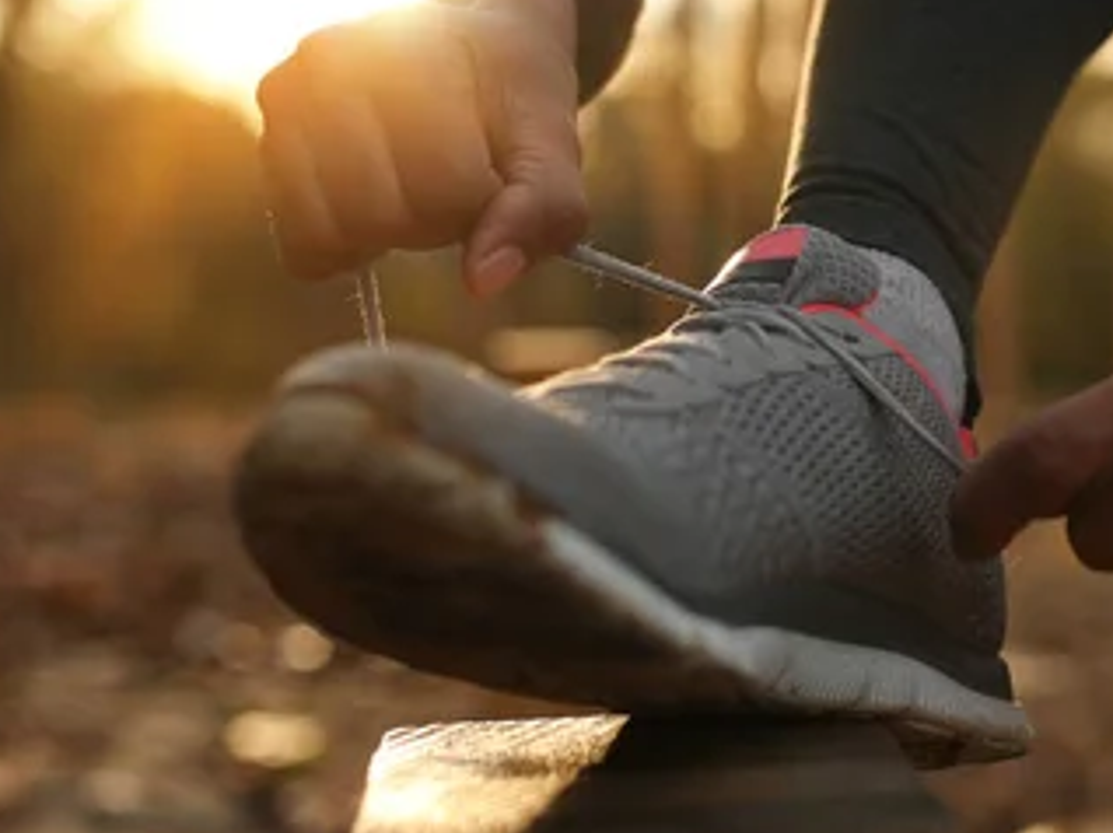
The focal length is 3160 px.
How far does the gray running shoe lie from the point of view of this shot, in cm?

About 86.2 centimetres.

